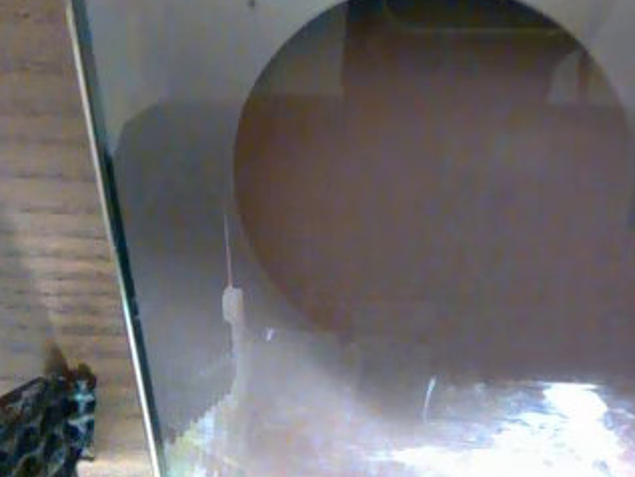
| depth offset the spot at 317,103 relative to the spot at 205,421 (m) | -0.023 |
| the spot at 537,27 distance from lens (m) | 0.068 |
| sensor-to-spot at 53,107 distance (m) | 0.085 |
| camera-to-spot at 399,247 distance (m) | 0.083 |
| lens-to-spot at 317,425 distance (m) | 0.097 |
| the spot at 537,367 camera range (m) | 0.087 |
